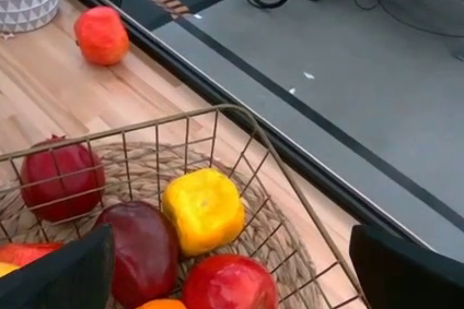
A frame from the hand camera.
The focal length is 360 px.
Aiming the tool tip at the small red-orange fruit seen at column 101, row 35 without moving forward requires 14.8 centimeters left and 6.6 centimeters up.
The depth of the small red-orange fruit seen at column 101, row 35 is 46.7 centimeters.
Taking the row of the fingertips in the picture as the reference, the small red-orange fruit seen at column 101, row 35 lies above it.
